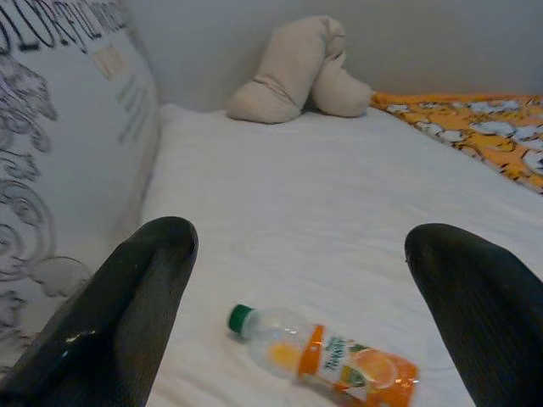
farther item, point (x=353, y=370) vs point (x=430, y=268) - point (x=353, y=370)
point (x=408, y=247) distance from lens - 0.103 m
true distance point (x=282, y=371) to the bottle located at (x=326, y=356) - 0.056 m
the bottle located at (x=326, y=356) camera distance - 0.314 m
point (x=285, y=40) depth - 1.047 m
point (x=300, y=219) depth from viewpoint - 0.595 m
depth reading for point (x=282, y=371) - 0.344 m
point (x=120, y=188) depth estimate - 0.443 m
